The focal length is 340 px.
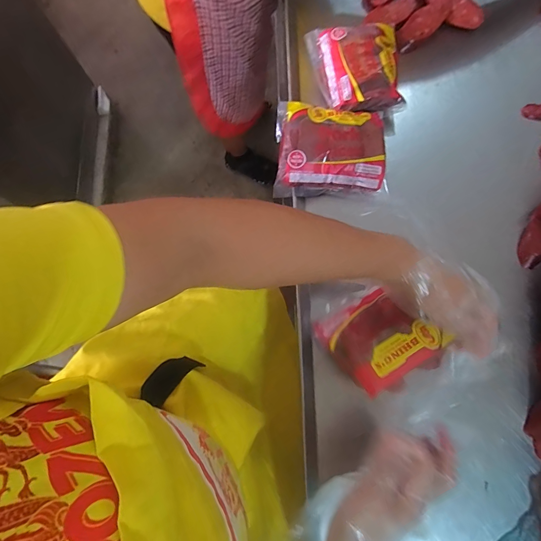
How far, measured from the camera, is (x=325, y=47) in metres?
0.471

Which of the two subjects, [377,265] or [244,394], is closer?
[377,265]

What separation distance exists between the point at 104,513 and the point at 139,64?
5.496 feet

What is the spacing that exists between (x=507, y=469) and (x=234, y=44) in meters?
0.788

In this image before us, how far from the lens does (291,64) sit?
0.492m

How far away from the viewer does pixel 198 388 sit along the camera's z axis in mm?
388

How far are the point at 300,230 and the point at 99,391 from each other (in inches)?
7.21

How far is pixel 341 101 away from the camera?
443mm

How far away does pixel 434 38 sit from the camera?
496 mm

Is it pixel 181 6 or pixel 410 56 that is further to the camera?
pixel 181 6

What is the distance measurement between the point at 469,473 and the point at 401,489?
0.153 meters

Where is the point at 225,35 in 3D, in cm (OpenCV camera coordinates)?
(-8.3, -43.6, 63.6)

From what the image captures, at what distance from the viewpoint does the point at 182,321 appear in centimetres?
45.7

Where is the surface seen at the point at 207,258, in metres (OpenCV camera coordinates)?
(-0.049, -0.009, 0.262)

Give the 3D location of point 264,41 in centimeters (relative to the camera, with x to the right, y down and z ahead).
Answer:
(-1.2, -46.5, 69.5)

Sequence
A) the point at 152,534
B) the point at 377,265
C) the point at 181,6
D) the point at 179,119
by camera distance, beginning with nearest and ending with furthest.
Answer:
the point at 152,534
the point at 377,265
the point at 181,6
the point at 179,119

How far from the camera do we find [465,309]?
0.310 metres

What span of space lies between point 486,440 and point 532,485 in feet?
0.192

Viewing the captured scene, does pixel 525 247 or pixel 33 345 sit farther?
pixel 525 247

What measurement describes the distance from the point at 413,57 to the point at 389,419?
49.2cm

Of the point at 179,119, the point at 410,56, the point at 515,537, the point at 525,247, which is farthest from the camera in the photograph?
the point at 179,119

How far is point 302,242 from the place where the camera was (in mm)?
288

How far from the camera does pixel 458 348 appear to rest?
339 mm
